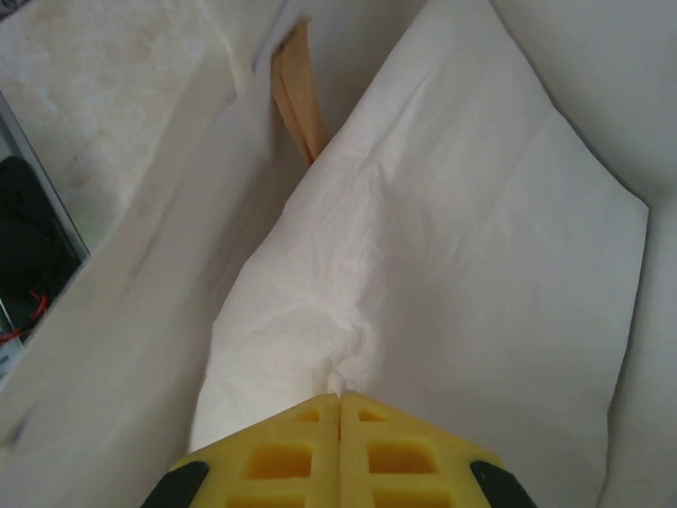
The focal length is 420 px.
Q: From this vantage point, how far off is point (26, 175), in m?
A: 0.371 m
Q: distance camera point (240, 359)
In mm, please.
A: 90 mm
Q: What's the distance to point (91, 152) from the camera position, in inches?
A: 14.8 in
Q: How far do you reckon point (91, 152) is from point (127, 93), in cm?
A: 6.4 cm
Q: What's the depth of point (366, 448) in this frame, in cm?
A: 6.9 cm
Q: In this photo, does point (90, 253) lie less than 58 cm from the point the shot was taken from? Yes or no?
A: yes
